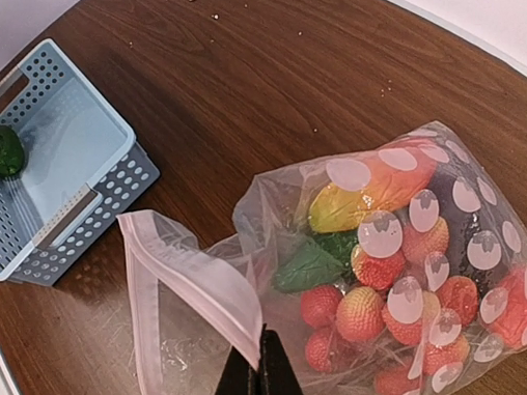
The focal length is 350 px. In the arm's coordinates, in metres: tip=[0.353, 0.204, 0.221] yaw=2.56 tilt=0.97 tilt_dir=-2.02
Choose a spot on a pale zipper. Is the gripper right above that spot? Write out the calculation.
Pale zipper: pixel (194, 275)
Where the gripper would land: (307, 347)
Error right in the image ≈ -0.017 m
Error up in the image ≈ 0.020 m
Image right, in the arm's axes = (cos(yaw), sin(yaw)) = (cos(2.56), sin(2.56)) = (-0.836, 0.549)
Image up, in the arm's axes = (-sin(yaw), cos(yaw)) = (-0.549, -0.836)
Move = error right × image right + error up × image up = -0.017 × (-0.836, 0.549) + 0.020 × (-0.549, -0.836) = (0.003, -0.026) m
Target = tip + move = (0.353, 0.204) + (0.003, -0.026) = (0.356, 0.178) m
Distance to move = √(0.003² + (-0.026)²) = 0.026 m
Lined up (within 0.02 m)? 0.026 ≥ 0.02, so no
